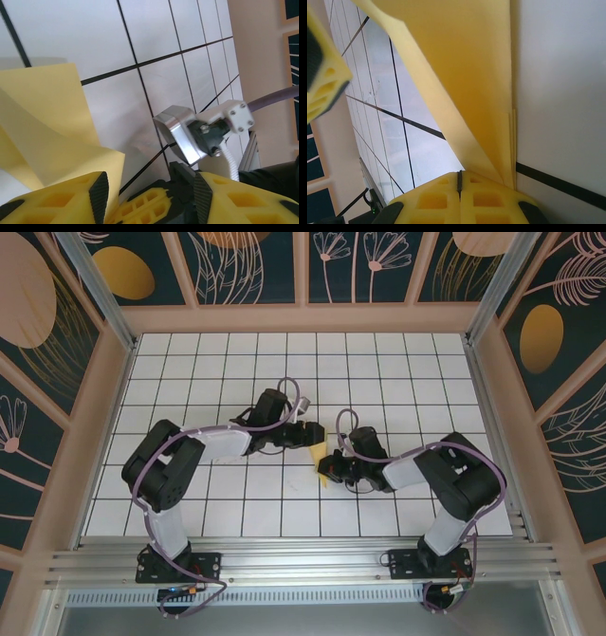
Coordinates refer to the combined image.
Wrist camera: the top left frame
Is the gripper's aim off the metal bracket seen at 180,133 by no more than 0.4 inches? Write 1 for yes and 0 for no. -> 0
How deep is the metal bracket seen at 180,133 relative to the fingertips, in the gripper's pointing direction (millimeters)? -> 44 millimeters
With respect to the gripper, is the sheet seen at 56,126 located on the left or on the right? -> left
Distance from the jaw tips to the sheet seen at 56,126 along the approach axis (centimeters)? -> 3.9 centimeters
